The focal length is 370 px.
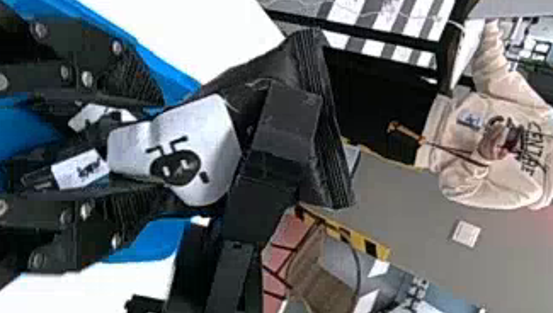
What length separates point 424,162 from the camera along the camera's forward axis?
5.007 ft

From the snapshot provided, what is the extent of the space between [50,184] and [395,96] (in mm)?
1465

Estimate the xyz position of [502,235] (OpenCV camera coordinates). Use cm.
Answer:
(123.7, 43.2, 200.1)

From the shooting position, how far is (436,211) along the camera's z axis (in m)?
2.178

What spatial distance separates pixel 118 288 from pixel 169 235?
0.104 metres

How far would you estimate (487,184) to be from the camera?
1375 mm

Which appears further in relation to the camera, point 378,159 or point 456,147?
point 378,159

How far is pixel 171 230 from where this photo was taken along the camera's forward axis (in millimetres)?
520

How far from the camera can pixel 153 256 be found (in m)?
0.494

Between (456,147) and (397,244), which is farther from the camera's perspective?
(397,244)

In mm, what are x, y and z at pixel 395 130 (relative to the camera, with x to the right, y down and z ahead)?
(508, -114, 1564)

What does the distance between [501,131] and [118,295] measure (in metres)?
1.276

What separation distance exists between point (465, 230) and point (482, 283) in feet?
0.939

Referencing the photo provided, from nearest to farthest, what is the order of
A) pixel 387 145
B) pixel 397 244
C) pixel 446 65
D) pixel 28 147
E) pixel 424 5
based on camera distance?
1. pixel 28 147
2. pixel 446 65
3. pixel 387 145
4. pixel 397 244
5. pixel 424 5

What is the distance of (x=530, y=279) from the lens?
1.909 meters

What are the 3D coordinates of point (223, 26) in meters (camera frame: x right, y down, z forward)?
(-0.081, -0.201, 0.560)

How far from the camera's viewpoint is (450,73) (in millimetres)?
1211

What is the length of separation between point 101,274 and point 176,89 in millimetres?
265

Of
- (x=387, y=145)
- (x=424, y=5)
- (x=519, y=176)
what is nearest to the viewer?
(x=519, y=176)

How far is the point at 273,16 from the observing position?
1473mm

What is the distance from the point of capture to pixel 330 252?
3.435m

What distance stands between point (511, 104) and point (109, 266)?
1.505 m

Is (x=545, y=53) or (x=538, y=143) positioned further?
(x=545, y=53)
